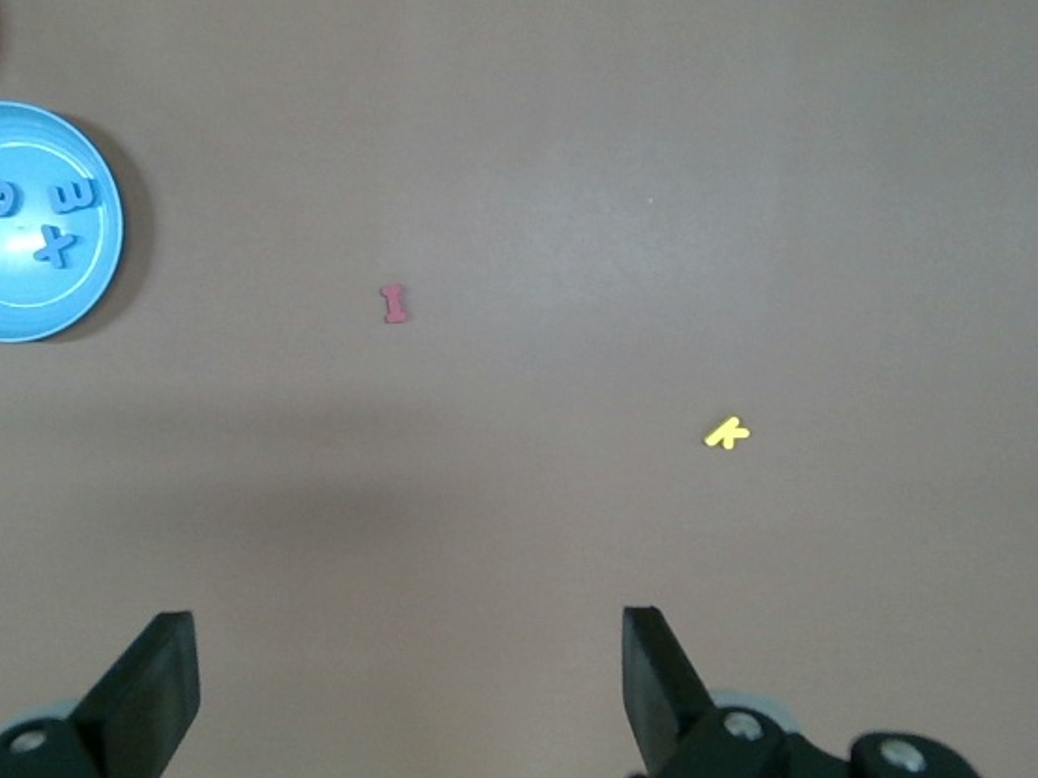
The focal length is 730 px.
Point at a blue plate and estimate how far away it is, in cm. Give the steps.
Location: (2, 212)
Edges: (4, 101), (4, 341)
Span in pixels = 341 - 101 = 240 px
True span ≈ 19.9 cm
Depth = focal length · true span / span in pixels = 730 · 19.9 / 240 = 60.5 cm
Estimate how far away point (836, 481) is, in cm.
62.5
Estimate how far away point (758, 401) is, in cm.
62.1
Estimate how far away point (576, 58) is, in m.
0.60
